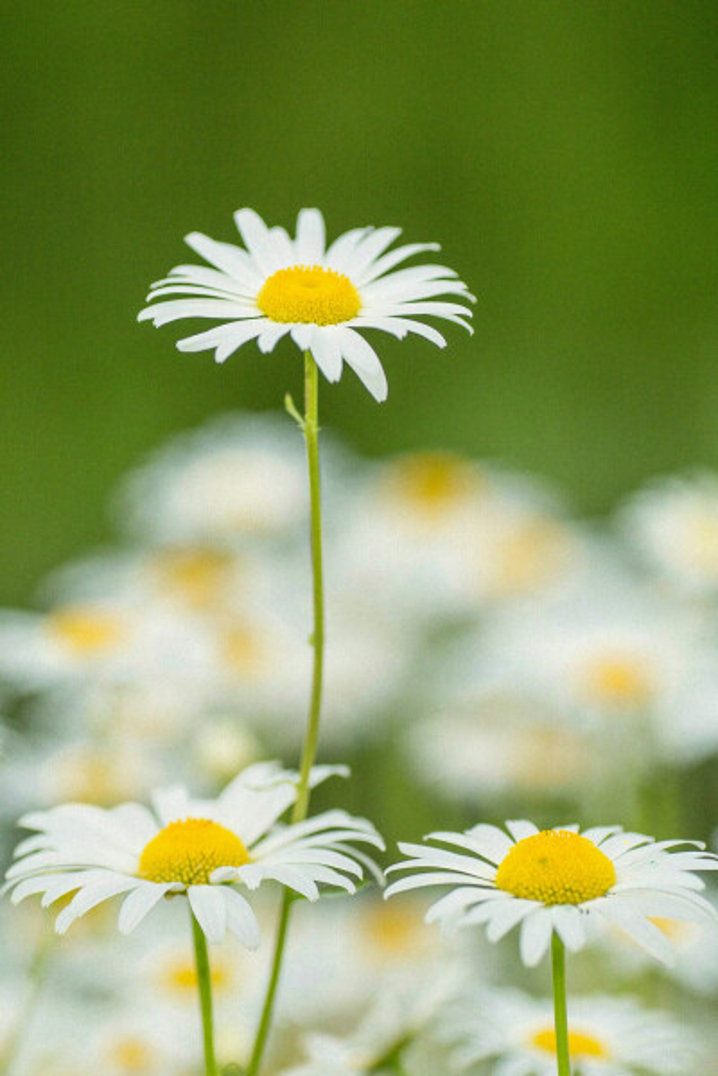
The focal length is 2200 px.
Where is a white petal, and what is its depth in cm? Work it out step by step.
Pixel: (223, 338)
Edges: (178, 350), (266, 323)
Span in the image = √((266 − 178)² + (350 − 323)²) = 92 px
Real span ≈ 1.5 cm
Depth = focal length × real span ÷ span in the image = 2200 × 1.5 ÷ 92 = 35.9 cm
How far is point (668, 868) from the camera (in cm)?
34.4
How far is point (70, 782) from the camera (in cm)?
52.3
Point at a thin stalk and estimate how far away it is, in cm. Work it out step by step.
Pixel: (318, 680)
Edges: (253, 1073), (307, 352)
Span in the image = √((307 − 253)² + (1073 − 352)²) = 723 px
Real span ≈ 12.0 cm
Depth = focal length × real span ÷ span in the image = 2200 × 12.0 ÷ 723 = 36.5 cm
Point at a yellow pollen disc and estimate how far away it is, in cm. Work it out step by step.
Pixel: (555, 868)
Edges: (499, 868), (614, 870)
Span in the image = √((614 − 499)² + (870 − 868)²) = 115 px
Real span ≈ 1.8 cm
Depth = focal length × real span ÷ span in the image = 2200 × 1.8 ÷ 115 = 34.4 cm
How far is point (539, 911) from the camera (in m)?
0.33
